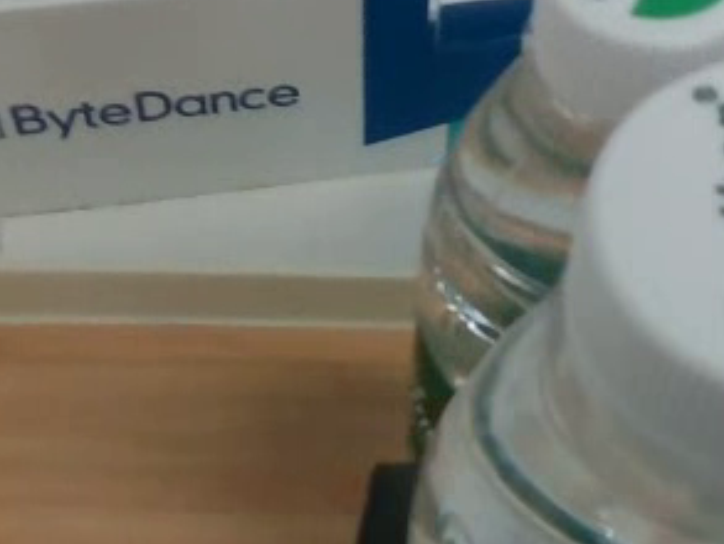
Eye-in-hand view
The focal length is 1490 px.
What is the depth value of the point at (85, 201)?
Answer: Approximately 42.5 centimeters
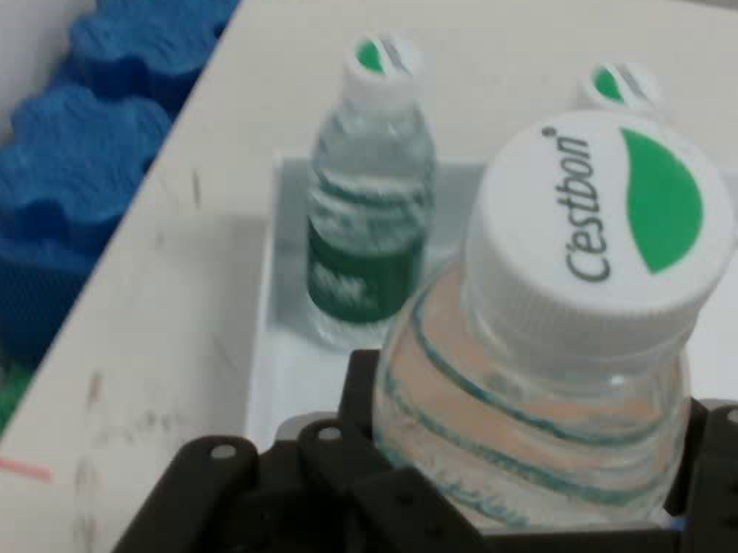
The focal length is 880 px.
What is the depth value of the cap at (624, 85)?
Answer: Approximately 34.4 centimeters
